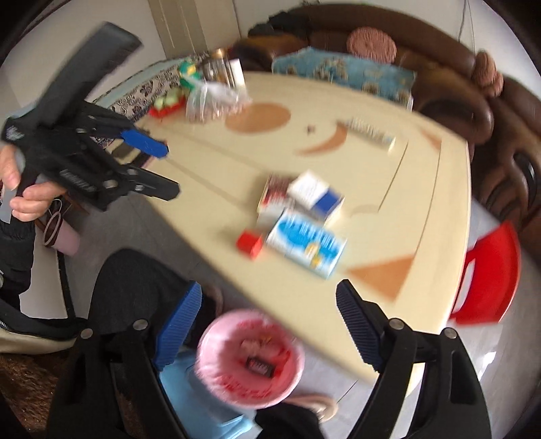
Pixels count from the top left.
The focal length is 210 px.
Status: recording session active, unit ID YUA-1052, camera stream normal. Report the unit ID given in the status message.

The unit ID is YUA-1052.

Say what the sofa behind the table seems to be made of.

The sofa seems to be covered in brown leather or a leather-like material.

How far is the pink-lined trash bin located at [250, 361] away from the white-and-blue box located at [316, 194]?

57.9 centimetres

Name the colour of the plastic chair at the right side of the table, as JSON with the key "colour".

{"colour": "red"}

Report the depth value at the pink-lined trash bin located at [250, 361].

59.0 centimetres

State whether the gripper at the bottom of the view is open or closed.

It is open.

